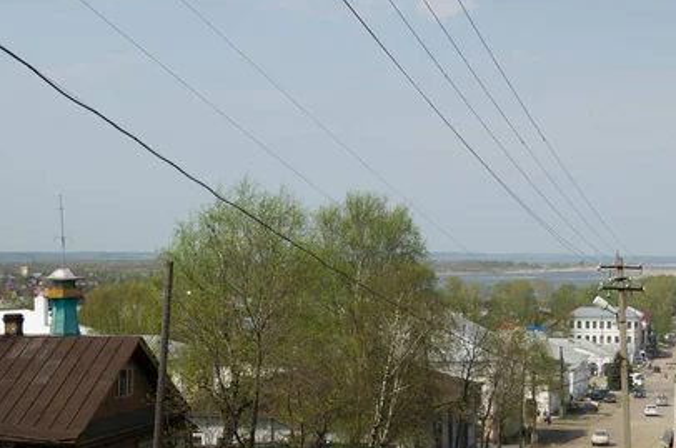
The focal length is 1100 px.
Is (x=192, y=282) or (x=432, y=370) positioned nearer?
(x=192, y=282)

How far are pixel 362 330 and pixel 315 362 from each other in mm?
8205

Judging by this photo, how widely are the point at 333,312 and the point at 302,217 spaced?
9.67 metres

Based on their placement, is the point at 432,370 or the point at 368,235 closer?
the point at 432,370

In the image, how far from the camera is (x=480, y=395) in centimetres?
6546

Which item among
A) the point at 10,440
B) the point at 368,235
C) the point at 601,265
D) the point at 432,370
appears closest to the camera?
the point at 10,440

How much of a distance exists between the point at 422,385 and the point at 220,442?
14.5m

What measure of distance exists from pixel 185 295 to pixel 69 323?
1228 centimetres

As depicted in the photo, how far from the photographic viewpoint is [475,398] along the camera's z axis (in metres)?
64.1

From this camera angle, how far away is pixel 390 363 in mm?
45058

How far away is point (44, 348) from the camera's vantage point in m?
35.0

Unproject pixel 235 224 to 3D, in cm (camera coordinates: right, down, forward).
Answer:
(-339, 0, 3639)

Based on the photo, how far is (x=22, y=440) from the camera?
30.6 m

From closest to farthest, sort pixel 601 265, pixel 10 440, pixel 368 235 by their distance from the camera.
pixel 10 440, pixel 601 265, pixel 368 235

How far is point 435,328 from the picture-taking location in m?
46.9

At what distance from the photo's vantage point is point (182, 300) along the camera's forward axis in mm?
33855

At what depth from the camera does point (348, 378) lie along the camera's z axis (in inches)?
1643

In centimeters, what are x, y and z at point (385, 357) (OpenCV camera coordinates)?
(195, 549, 4531)

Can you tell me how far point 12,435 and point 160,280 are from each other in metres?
9.02

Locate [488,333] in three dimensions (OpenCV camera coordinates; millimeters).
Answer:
(8508, 6216, 62408)

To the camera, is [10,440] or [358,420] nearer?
[10,440]

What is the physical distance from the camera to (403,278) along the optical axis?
1862 inches

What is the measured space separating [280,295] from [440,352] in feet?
55.4
